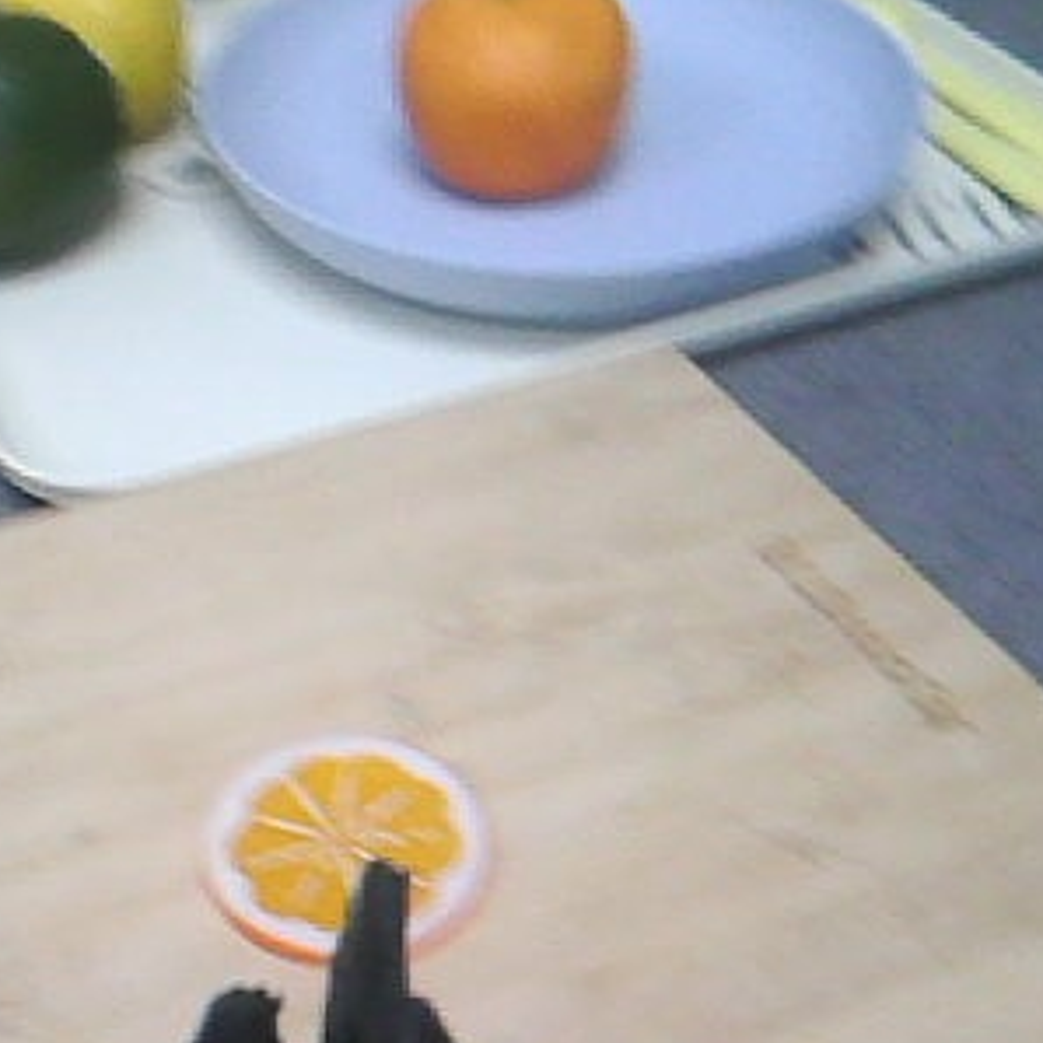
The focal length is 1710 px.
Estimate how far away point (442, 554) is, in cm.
41.5
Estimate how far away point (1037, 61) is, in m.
0.62
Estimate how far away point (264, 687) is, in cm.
38.2
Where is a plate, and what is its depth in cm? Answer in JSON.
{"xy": [775, 103], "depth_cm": 58.3}
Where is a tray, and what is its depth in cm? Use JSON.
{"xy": [176, 348], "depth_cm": 50.6}
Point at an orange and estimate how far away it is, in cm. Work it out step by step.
Pixel: (512, 50)
Opposite edges: (400, 82), (628, 82)
Size in the image = 628 - 400 = 228 px
Physical size ≈ 6.8 cm
Depth = focal length · physical size / size in the image = 1710 · 6.8 / 228 = 51.0 cm
